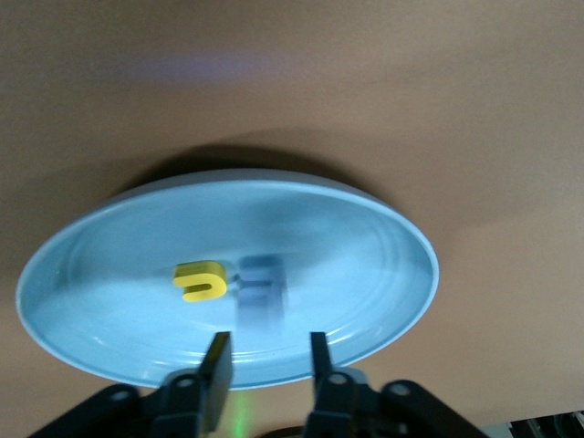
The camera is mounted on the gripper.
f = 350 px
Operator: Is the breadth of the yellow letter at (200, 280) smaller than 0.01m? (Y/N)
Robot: N
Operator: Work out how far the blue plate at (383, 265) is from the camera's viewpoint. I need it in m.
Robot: Around 0.191m.
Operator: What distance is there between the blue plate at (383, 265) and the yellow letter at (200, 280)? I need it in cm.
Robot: approx 9.6cm
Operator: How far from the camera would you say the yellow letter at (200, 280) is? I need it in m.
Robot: I'd say 0.170m.
